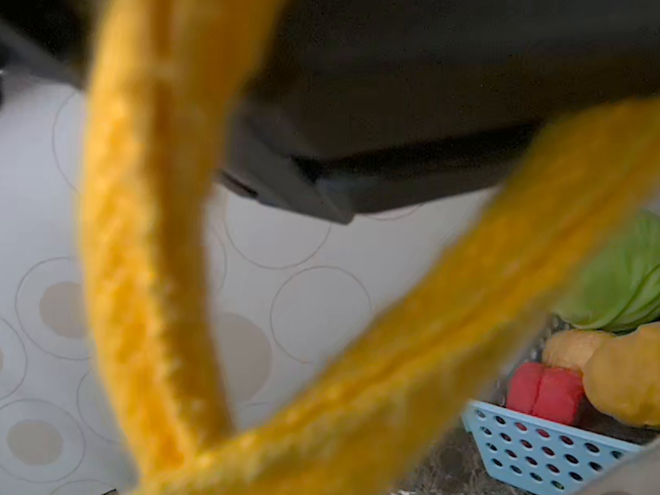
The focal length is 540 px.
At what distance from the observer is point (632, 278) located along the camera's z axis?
413 millimetres

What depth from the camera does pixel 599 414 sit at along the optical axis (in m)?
0.387

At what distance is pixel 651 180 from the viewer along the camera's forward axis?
5.2 cm

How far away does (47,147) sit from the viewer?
45.5 centimetres

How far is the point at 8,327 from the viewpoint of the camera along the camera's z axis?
49.7 cm

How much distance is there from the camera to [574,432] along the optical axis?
33.6cm

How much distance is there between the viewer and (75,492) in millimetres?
568

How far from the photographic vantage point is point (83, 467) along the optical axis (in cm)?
55.8

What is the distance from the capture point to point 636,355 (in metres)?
0.360
